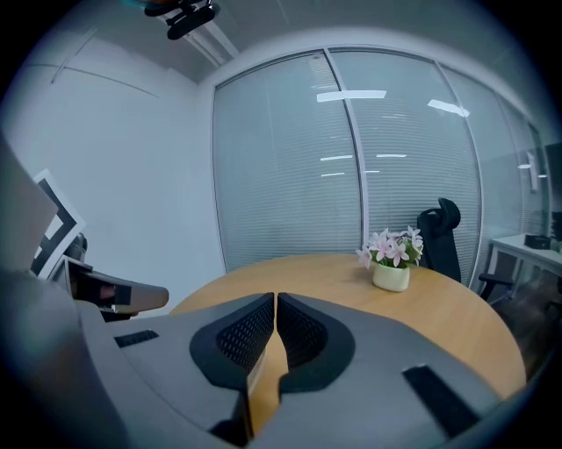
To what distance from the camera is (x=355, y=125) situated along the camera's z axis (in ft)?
2.115

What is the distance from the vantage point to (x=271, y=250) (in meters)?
0.946

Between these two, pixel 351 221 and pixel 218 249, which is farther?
pixel 218 249

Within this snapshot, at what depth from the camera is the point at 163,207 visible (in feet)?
2.640

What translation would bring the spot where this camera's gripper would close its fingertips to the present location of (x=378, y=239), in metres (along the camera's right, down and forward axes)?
(0.334, -0.010, 0.277)

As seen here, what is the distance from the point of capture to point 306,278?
50.8 cm

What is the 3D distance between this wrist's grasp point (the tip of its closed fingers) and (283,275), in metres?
0.469

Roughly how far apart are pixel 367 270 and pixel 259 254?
28.32 inches

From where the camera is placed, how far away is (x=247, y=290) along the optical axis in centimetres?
44.5

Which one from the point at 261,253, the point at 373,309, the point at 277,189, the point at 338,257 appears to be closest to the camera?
the point at 373,309

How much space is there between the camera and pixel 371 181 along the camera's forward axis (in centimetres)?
68.1

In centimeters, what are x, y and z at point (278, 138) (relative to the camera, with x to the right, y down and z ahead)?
(-0.8, -60.2, 80.9)

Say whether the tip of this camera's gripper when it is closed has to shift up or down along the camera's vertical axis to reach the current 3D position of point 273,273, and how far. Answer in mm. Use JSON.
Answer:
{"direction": "down", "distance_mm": 156}

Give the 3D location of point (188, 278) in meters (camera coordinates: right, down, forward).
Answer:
(-0.800, 0.450, 0.985)

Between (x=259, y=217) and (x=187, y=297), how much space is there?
0.664 meters

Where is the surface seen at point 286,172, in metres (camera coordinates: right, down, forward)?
(0.044, -0.360, 0.833)

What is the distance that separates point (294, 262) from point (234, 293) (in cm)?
35.4

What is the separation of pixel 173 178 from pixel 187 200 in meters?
0.218

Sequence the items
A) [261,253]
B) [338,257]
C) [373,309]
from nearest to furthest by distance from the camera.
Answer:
[373,309] < [338,257] < [261,253]

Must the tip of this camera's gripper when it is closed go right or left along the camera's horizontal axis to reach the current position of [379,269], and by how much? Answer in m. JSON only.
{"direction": "right", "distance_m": 0.332}

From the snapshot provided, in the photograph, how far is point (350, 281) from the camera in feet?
1.446

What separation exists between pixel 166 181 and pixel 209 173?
1.149ft

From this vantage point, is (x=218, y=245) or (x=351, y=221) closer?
(x=351, y=221)

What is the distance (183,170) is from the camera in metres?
0.935

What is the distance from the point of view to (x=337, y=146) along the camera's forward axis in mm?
714

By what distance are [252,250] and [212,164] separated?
2.568 feet
